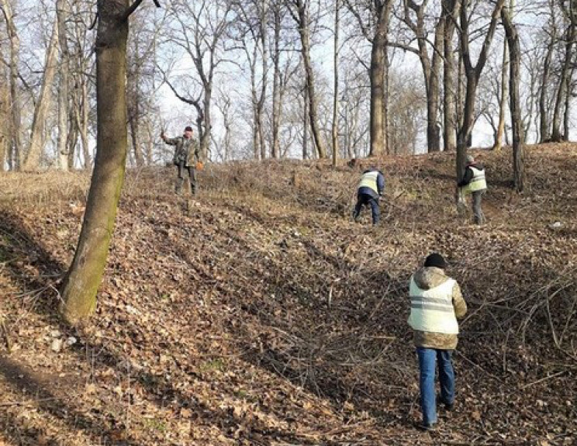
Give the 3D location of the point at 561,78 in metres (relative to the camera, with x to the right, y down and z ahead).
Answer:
(10.31, -5.44, 18.75)

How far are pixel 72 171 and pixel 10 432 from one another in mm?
13600

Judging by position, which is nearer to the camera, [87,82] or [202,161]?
[202,161]

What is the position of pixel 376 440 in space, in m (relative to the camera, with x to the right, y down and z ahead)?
(0.89, 2.19, 5.02)

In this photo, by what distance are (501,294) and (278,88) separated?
19379mm

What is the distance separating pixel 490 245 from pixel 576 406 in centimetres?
394

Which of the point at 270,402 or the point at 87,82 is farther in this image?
the point at 87,82

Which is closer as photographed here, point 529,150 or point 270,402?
point 270,402

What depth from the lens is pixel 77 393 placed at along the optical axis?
16.5ft

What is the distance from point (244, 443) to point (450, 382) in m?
2.33

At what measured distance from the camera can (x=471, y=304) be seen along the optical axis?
24.9 feet

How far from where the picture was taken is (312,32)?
18688 mm

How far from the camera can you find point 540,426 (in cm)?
527

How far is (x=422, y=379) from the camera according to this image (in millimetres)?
5176

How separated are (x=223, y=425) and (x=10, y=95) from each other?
2452 cm

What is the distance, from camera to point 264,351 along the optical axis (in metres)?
6.68

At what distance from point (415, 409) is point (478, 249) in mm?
4277

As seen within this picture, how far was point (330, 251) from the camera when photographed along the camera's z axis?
944 cm

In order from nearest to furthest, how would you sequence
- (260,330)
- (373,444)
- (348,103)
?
(373,444) < (260,330) < (348,103)

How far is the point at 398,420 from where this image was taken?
213 inches

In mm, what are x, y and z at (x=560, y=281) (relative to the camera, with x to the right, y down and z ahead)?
(3963, 859, 7246)

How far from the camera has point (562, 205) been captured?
12.7 m

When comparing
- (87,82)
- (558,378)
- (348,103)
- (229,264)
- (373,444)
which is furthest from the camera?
(348,103)
